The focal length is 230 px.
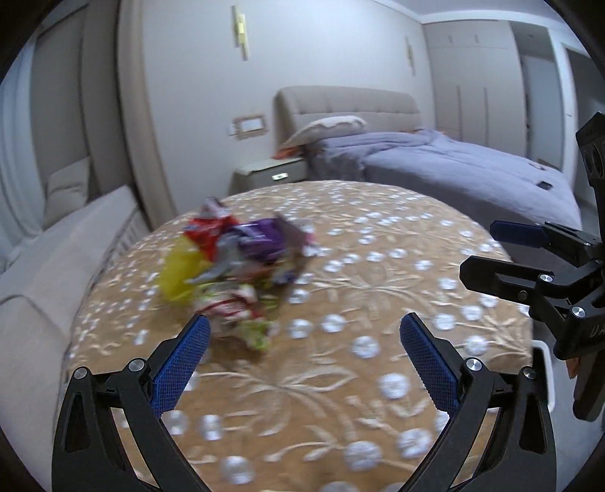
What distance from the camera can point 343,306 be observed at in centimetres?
24.3

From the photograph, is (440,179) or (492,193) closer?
(492,193)

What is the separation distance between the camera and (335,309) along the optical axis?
23.9cm

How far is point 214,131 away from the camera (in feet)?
5.111

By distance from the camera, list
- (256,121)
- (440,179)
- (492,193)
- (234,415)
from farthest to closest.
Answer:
1. (256,121)
2. (440,179)
3. (492,193)
4. (234,415)

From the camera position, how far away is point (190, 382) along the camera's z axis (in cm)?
17.5

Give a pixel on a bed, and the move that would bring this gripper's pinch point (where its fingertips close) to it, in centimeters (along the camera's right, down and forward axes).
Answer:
[472,166], offset (87.6, -48.3, 78.0)

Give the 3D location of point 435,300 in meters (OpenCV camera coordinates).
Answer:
(0.146, 0.052, 0.225)

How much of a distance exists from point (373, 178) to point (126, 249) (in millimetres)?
1230

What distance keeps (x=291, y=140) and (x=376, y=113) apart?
114.6 centimetres

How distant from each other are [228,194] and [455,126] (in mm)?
3298

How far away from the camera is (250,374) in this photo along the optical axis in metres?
0.183

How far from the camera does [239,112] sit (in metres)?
1.593

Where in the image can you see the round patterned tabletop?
(340,378)

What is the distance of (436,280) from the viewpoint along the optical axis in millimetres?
250

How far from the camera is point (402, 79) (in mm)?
2187

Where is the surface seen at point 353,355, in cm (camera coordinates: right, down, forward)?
(4.4, 9.0, 18.9)

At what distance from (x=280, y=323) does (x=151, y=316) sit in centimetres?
18.0
